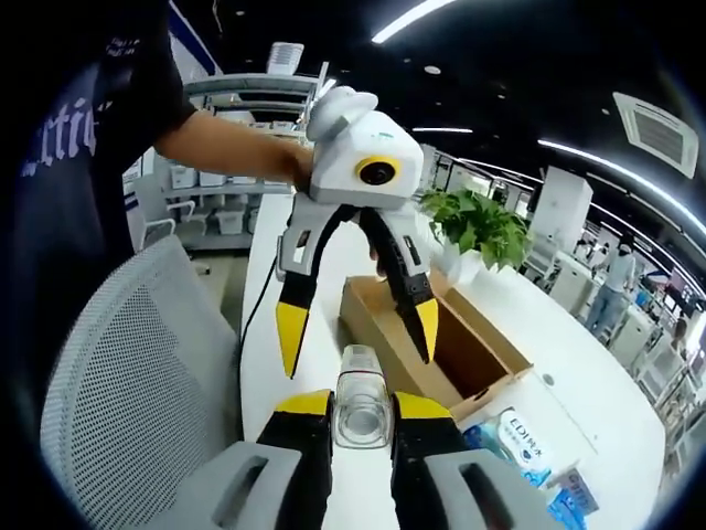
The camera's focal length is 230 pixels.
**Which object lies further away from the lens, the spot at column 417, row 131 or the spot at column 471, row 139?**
the spot at column 417, row 131

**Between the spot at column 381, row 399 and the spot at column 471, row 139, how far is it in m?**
6.35 m

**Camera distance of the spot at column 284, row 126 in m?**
2.63 m

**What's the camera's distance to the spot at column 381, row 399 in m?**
0.10 m

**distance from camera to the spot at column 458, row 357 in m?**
0.37 m

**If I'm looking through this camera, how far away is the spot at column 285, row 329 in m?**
0.16 m

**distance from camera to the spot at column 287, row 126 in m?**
2.64 m

